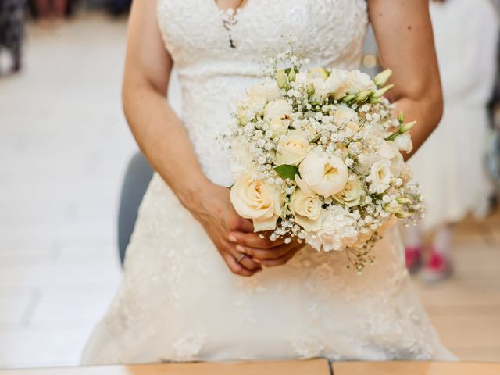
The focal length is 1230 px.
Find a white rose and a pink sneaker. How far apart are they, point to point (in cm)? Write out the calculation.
White rose: pixel (257, 201), depth ≈ 168.0 cm
Pink sneaker: pixel (436, 268), depth ≈ 362.3 cm
Difference across the image ≈ 58.1 cm
Depth difference = 362.3 − 168.0 = 194.3 cm
Total distance = √(difference across the image² + depth difference²) = √(58.1² + 194.3²) = 202.8 cm
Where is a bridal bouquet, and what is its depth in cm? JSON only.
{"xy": [321, 158], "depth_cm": 163.1}
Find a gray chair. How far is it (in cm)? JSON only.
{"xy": [132, 198], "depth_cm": 248.8}
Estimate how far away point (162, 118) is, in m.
2.017
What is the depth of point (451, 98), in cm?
361.4
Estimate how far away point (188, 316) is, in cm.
199.6
